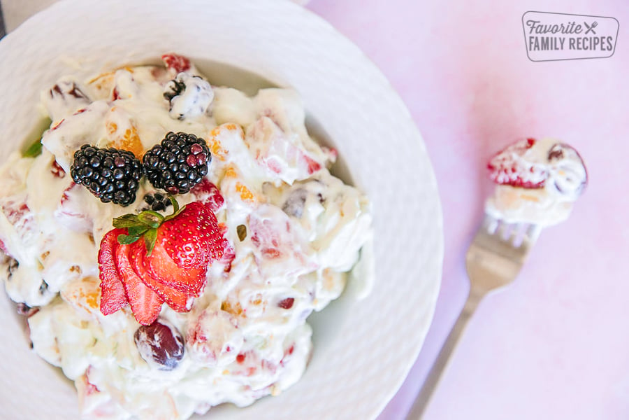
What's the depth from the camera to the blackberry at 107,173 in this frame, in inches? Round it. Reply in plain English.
The blackberry at 107,173 has a depth from the camera of 11 in.
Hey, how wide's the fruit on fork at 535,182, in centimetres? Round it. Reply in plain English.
The fruit on fork at 535,182 has a width of 4 cm.
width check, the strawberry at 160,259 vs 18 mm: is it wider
Yes.
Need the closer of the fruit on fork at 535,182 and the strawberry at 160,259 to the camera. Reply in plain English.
Between the fruit on fork at 535,182 and the strawberry at 160,259, the one that comes first in depth is the strawberry.
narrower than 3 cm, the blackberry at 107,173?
Yes.
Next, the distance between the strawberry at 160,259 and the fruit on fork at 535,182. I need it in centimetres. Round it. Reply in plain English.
A straight line from the strawberry at 160,259 to the fruit on fork at 535,182 would be 18 cm long.
